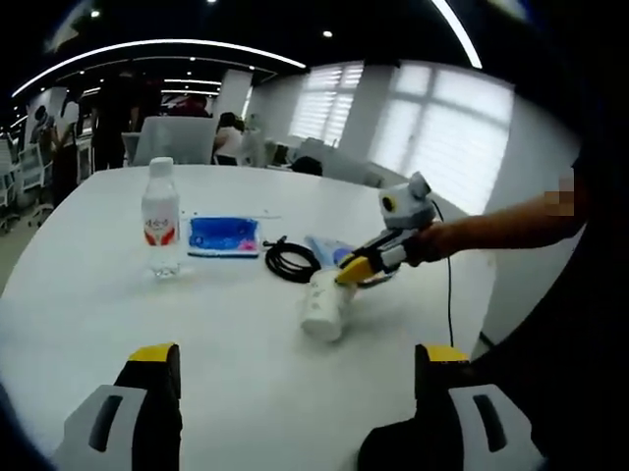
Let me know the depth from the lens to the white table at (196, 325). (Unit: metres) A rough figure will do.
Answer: 0.23
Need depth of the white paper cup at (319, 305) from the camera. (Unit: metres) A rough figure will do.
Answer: 0.26
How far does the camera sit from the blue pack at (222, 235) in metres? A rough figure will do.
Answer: 0.39
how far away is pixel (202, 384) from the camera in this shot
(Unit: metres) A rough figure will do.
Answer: 0.17
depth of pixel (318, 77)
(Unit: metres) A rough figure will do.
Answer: 3.36
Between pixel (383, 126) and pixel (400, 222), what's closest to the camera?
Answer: pixel (400, 222)
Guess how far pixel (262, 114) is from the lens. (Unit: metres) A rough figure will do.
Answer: 5.11
